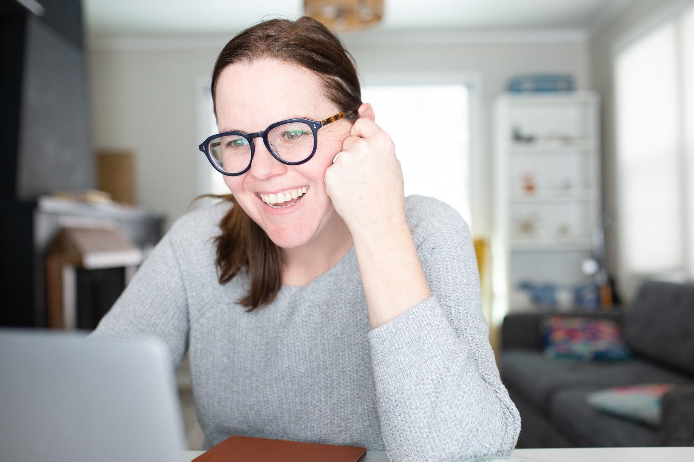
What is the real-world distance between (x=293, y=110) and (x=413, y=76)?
4.51 meters

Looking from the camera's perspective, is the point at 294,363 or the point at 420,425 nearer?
the point at 420,425

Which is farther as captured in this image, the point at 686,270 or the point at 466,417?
the point at 686,270

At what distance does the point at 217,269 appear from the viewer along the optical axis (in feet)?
3.66

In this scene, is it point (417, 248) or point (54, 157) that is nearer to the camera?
point (417, 248)

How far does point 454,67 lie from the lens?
5192 mm

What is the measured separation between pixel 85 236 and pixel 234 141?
271 centimetres

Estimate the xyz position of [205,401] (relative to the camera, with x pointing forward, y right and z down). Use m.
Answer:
(1.08, -0.26, 0.31)

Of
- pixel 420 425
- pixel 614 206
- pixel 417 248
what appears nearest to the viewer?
pixel 420 425

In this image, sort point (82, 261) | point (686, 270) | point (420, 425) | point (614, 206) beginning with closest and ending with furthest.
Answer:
point (420, 425), point (82, 261), point (686, 270), point (614, 206)

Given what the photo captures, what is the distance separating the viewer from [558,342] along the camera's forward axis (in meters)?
3.19

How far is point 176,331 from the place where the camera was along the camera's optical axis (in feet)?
3.66

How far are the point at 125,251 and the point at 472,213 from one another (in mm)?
2874

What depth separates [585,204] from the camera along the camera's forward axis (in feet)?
16.0

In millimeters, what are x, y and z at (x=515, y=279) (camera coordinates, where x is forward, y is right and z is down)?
(4947, 1402, 401)

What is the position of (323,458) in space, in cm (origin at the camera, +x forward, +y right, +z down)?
(76, -3, 29)

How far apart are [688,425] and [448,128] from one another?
3999 mm

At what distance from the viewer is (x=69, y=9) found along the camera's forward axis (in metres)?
3.84

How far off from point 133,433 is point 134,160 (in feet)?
17.0

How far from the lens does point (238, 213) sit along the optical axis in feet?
3.75

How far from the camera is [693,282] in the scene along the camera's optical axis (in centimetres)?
284

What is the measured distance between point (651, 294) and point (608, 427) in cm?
133

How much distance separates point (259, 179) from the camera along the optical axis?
3.05 feet
